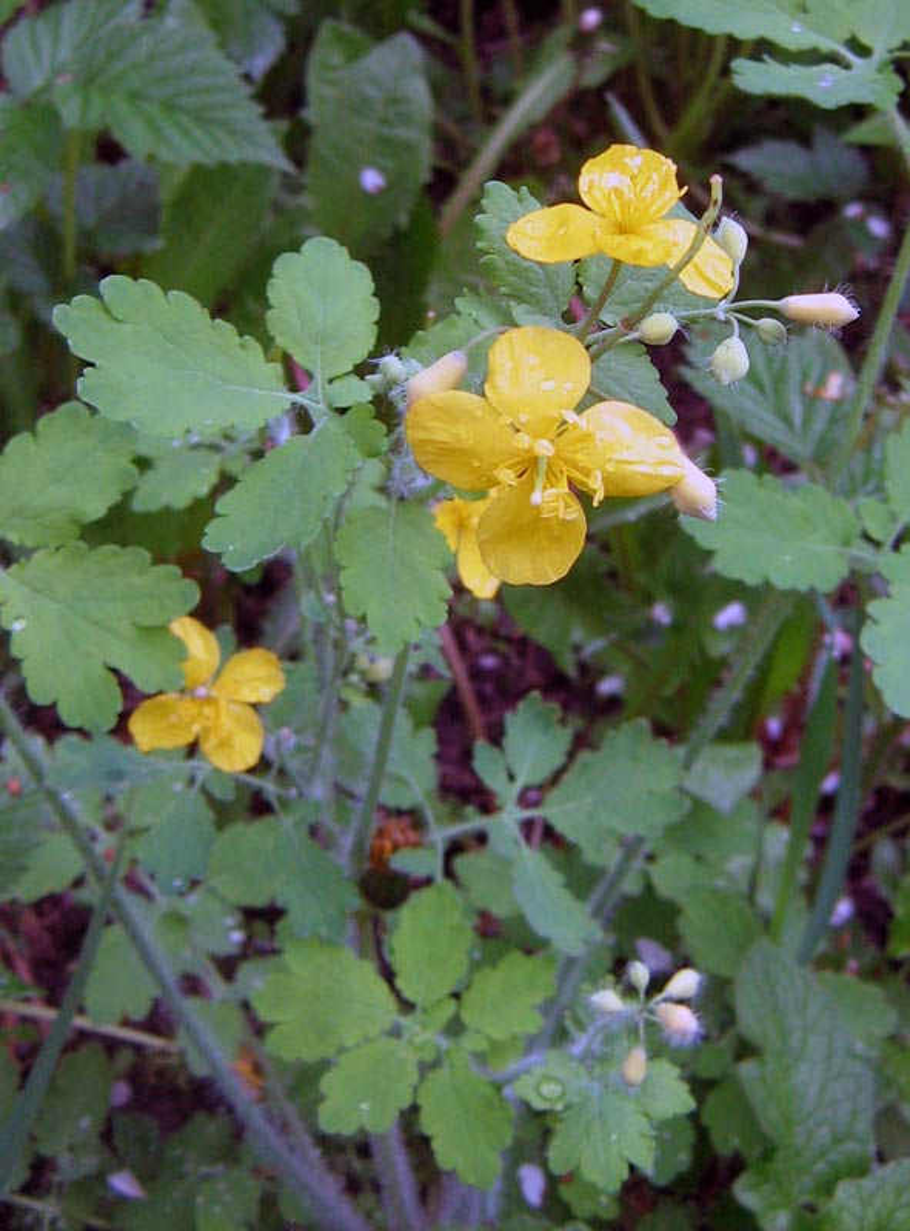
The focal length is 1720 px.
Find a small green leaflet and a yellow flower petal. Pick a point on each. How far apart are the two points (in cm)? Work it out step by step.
Small green leaflet: at (168, 363), depth ≈ 18.1 cm
Yellow flower petal: at (459, 439), depth ≈ 17.4 cm
Gap across the image ≈ 3.2 cm
Depth gap = 18.1 − 17.4 = 0.7 cm
Straight-line distance = √(gap across the image² + depth gap²) = √(3.2² + 0.7²) = 3.3 cm
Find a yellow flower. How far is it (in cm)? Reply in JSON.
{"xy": [538, 453], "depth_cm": 17.3}
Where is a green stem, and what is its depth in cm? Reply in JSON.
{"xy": [378, 763], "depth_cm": 22.5}
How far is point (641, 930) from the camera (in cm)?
30.1
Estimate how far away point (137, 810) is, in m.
0.247
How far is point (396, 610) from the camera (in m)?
0.179
